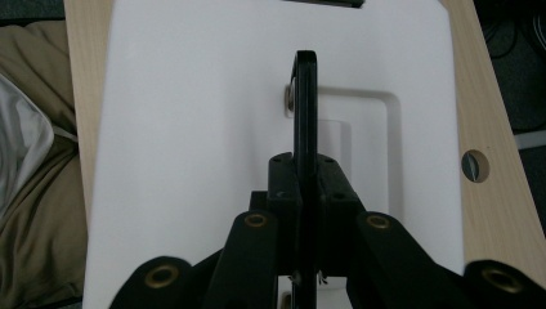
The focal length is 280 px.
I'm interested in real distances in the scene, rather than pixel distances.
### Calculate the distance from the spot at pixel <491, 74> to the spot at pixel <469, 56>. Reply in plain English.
Best guess: 5.0 centimeters.

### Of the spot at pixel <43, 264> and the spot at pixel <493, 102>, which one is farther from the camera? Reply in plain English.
The spot at pixel <493, 102> is farther.

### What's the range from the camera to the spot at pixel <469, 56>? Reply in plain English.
The depth is 44.8 centimeters.

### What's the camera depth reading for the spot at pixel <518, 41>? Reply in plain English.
Around 149.4 centimeters.

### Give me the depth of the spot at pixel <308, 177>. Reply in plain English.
Its depth is about 9.1 centimeters.

